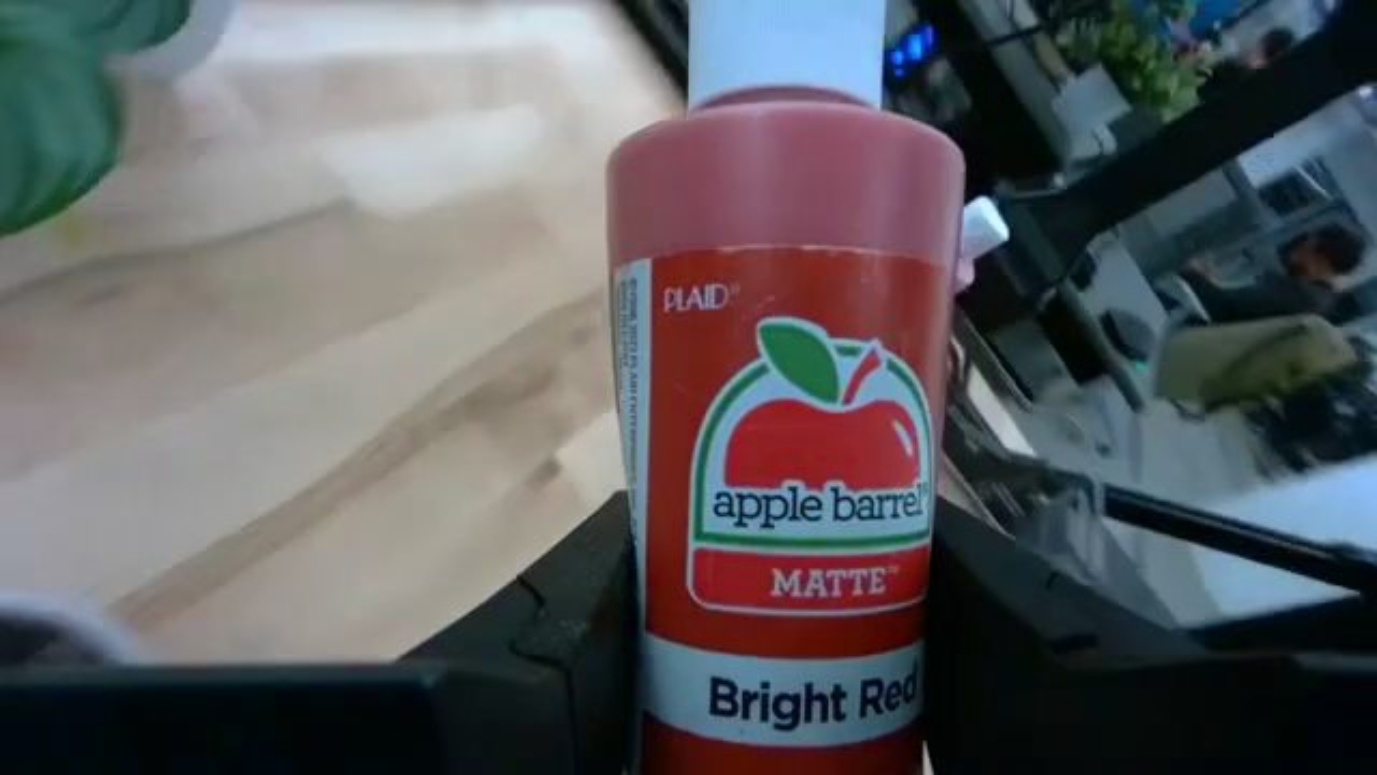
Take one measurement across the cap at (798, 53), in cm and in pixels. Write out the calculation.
Real span ≈ 2.4 cm
Opposite edges: (691, 53), (881, 53)
Apparent span = 881 - 691 = 190 px
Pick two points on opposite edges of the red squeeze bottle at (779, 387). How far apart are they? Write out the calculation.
Real span ≈ 3.8 cm
Opposite edges: (618, 387), (943, 387)
Apparent span = 943 - 618 = 325 px
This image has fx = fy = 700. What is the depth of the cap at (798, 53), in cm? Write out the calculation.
Distance = focal length * real span / apparent span = 700 * 2.4 / 190 = 8.8 cm
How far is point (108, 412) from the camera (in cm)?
21.5
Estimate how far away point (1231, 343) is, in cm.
298.5
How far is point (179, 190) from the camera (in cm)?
25.9
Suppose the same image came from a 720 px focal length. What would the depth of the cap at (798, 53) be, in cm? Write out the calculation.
Distance = focal length * real span / apparent span = 720 * 2.4 / 190 = 9.1 cm
